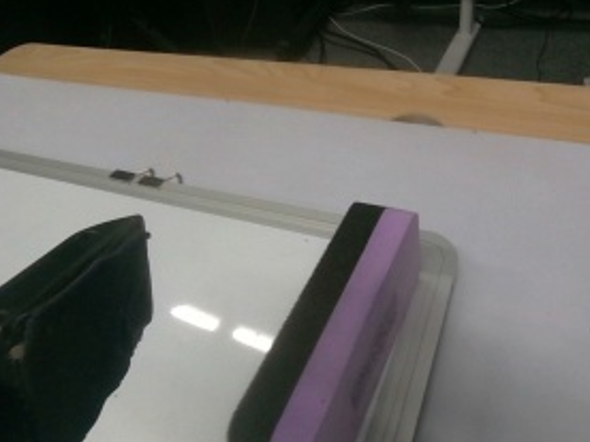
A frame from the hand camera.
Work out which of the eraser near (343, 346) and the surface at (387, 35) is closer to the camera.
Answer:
It looks like the eraser near (343, 346) is nearer.
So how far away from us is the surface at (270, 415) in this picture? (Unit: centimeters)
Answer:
The depth is 14.5 centimeters.
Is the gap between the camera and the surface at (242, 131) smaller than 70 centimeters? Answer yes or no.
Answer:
yes
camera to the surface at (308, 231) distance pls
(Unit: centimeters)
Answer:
26.2 centimeters, roughly.
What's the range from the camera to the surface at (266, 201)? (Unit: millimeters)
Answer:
Roughly 285 millimeters from the viewpoint.
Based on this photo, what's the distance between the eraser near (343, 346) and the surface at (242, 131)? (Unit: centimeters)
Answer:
23.8 centimeters or so.
